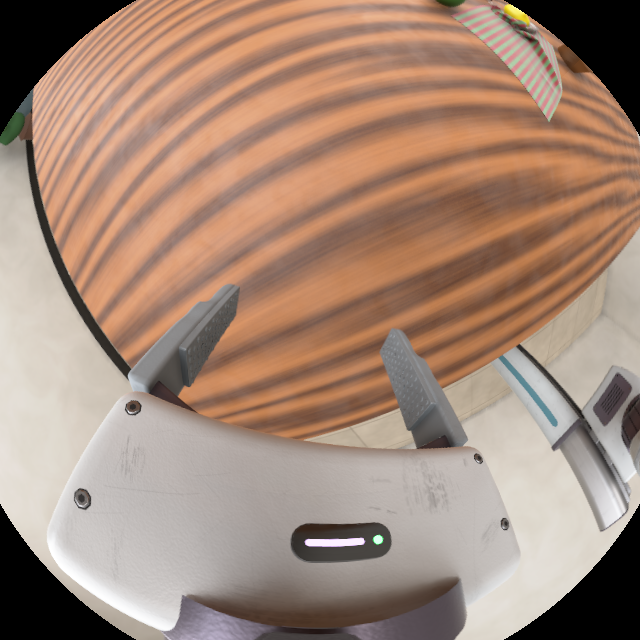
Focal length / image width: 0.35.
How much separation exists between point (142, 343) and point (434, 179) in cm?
46.6

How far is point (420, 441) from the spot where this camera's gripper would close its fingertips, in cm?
9.6

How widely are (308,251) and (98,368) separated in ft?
6.134

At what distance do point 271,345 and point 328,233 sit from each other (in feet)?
0.508

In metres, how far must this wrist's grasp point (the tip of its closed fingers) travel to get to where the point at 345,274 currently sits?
0.110

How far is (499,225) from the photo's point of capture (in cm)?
20.2

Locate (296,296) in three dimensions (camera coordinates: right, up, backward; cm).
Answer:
(-2.7, 2.7, -25.0)

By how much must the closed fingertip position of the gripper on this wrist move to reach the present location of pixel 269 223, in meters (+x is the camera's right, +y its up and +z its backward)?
(-0.049, 0.101, -0.065)

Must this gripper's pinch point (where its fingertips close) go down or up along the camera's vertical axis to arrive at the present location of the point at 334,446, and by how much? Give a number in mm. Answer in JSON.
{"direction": "down", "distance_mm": 29}

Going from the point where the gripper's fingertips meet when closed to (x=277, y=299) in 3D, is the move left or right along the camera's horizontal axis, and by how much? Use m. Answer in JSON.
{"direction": "left", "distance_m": 0.045}

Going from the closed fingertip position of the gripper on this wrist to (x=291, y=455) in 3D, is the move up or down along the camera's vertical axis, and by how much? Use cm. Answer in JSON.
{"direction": "down", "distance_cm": 2.7}

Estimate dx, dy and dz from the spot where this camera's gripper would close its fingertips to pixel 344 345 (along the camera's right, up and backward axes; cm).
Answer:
(3.5, -3.1, -13.5)

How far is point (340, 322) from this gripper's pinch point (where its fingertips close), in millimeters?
123

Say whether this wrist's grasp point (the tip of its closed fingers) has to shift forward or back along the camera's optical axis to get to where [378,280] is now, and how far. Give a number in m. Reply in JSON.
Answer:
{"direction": "forward", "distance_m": 0.095}

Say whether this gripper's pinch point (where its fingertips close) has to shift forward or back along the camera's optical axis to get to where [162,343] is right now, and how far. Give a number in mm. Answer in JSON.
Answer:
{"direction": "back", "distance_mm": 77}

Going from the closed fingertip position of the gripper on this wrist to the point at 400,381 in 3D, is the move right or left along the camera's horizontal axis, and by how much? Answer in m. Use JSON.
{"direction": "right", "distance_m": 0.050}

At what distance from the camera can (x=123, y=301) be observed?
24.6 centimetres

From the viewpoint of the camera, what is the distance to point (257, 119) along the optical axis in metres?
0.155

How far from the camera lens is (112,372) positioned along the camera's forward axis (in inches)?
45.12

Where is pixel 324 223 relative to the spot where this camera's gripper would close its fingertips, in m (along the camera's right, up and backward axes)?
(0.008, 0.100, -0.066)
